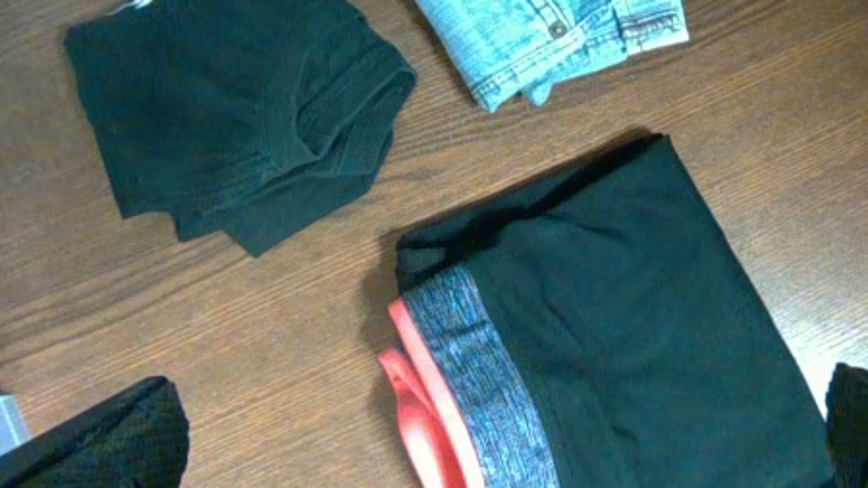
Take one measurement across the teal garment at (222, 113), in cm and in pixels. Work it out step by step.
True size ≈ 16.3 cm
Edges: (107, 169), (380, 37)
Size in pixels = √((380 − 107)² + (169 − 37)²) = 303 px
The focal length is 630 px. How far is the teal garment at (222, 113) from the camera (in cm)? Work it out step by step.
Distance from the camera = focal length × true size ÷ size in pixels = 630 × 16.3 ÷ 303 = 33.9 cm
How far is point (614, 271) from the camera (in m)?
0.341
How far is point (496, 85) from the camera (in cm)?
34.7
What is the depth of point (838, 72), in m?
0.386
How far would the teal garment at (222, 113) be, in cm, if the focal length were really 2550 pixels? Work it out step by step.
Distance from the camera = focal length × true size ÷ size in pixels = 2550 × 16.3 ÷ 303 = 137.2 cm
